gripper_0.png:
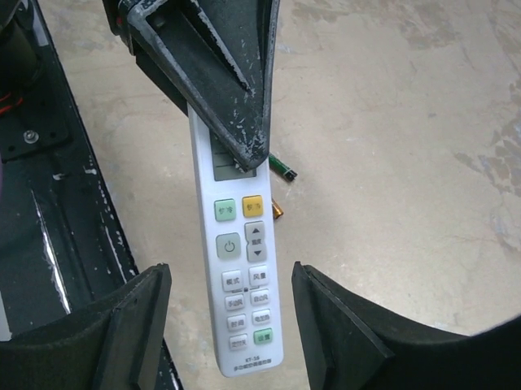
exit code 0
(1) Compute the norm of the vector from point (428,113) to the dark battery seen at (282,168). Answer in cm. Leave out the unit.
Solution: 19.7
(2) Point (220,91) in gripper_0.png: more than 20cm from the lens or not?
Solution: no
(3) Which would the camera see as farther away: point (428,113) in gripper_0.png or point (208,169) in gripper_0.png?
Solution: point (428,113) in gripper_0.png
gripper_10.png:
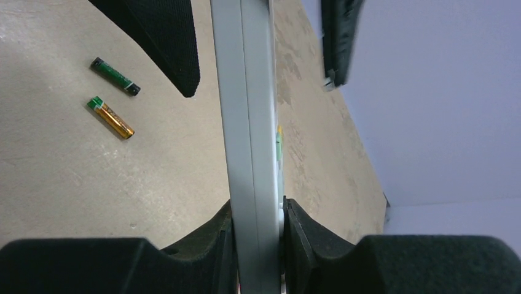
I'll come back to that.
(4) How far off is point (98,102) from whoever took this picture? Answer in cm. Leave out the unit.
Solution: 22.1
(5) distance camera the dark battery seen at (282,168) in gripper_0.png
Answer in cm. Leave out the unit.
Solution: 36.5
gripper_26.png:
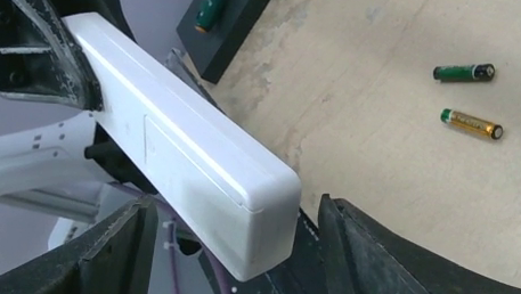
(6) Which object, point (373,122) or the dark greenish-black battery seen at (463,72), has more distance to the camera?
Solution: point (373,122)
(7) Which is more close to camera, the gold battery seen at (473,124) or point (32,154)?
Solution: gold battery seen at (473,124)
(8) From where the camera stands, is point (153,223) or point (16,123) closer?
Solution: point (153,223)
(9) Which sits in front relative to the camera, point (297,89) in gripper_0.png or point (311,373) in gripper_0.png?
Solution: point (311,373) in gripper_0.png
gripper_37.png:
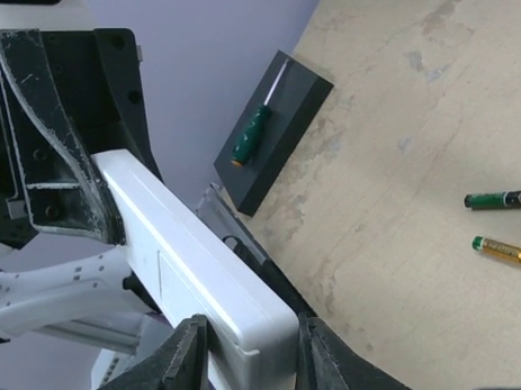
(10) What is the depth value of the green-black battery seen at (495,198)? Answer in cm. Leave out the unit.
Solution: 33.9
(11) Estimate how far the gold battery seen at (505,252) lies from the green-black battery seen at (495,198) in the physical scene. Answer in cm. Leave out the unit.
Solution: 4.2
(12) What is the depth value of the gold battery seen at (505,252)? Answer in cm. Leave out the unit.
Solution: 31.6
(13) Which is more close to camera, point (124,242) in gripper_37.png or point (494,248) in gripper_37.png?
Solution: point (124,242) in gripper_37.png
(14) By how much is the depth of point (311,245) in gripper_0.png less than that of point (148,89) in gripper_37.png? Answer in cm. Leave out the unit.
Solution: 36.7
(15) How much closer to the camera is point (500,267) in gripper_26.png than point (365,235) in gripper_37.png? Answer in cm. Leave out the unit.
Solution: 14.8
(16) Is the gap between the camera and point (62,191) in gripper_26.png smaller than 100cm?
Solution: yes
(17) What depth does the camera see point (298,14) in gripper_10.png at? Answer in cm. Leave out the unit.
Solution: 60.2
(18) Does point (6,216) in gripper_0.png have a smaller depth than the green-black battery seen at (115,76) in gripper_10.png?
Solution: no
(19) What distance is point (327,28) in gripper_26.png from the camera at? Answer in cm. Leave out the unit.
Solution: 49.6
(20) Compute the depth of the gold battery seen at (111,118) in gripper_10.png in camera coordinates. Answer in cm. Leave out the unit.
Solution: 22.8
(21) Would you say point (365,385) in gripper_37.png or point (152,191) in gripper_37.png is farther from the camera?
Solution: point (152,191) in gripper_37.png
